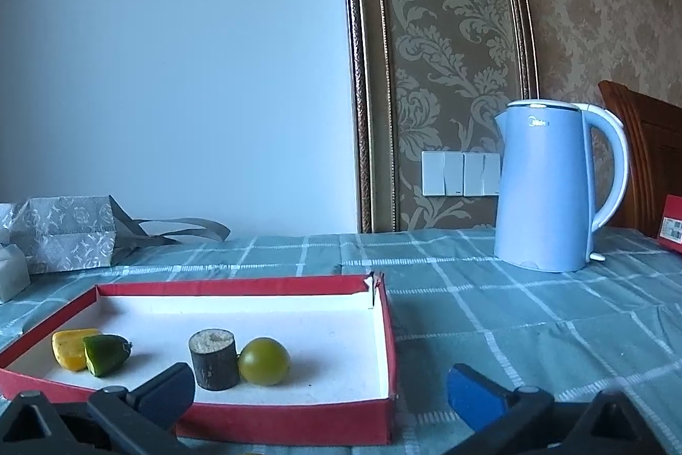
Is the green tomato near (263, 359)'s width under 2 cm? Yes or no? no
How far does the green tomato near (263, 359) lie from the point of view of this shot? ~25.5 cm
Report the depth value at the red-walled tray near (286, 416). ~19.7 cm
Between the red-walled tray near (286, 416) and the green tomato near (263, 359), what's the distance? ~6.4 cm
